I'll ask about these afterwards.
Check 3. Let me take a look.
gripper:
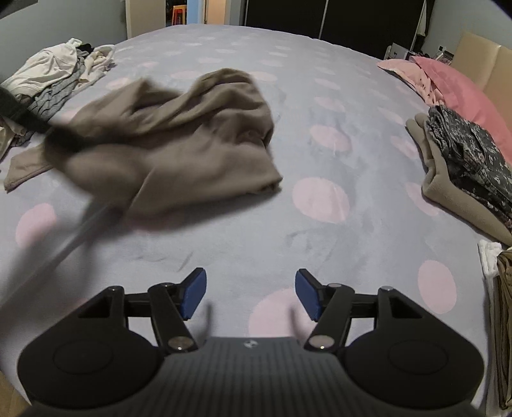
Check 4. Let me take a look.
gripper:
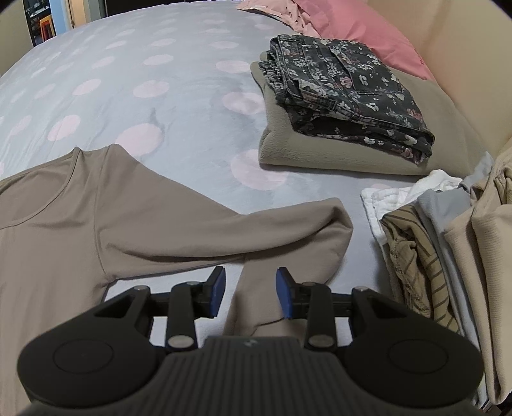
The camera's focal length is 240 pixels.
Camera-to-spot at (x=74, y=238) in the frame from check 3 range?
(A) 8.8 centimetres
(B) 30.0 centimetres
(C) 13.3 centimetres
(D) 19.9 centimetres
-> (D) 19.9 centimetres
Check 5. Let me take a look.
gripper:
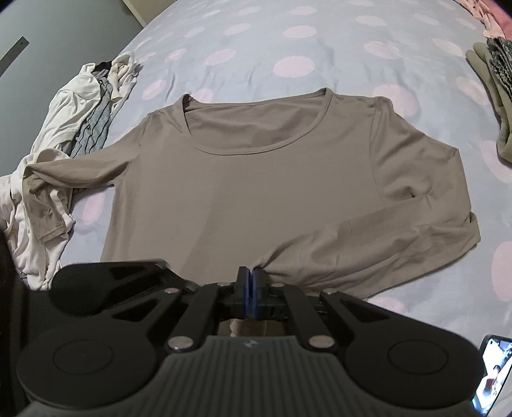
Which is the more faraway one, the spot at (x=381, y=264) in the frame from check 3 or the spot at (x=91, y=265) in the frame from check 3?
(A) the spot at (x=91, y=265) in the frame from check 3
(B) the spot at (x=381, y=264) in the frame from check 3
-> (B) the spot at (x=381, y=264) in the frame from check 3
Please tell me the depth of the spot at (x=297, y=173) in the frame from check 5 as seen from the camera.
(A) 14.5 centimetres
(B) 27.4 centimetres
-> (B) 27.4 centimetres
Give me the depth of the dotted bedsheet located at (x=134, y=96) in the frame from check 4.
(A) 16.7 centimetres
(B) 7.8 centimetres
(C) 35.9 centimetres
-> (C) 35.9 centimetres
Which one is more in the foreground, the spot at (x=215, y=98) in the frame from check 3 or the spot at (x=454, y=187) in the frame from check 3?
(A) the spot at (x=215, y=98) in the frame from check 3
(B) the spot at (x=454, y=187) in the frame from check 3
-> (A) the spot at (x=215, y=98) in the frame from check 3
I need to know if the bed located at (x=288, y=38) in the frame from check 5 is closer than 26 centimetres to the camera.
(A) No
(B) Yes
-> (A) No
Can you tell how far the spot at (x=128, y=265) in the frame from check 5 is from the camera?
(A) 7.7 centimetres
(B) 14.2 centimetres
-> (B) 14.2 centimetres
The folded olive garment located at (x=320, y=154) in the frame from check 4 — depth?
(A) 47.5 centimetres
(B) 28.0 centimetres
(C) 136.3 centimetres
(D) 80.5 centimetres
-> (B) 28.0 centimetres
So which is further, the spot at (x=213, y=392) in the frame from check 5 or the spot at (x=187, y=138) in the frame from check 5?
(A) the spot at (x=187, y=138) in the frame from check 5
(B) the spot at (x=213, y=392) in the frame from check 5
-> (A) the spot at (x=187, y=138) in the frame from check 5
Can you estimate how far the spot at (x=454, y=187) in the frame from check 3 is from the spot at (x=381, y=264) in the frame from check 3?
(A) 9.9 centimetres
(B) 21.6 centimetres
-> (B) 21.6 centimetres
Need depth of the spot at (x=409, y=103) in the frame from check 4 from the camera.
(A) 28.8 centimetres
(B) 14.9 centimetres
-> (A) 28.8 centimetres
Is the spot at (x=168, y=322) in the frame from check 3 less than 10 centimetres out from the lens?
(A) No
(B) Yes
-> (B) Yes
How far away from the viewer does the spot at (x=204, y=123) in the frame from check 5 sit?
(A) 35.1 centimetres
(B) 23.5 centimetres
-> (A) 35.1 centimetres
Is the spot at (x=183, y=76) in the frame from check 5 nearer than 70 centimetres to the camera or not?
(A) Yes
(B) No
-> (A) Yes
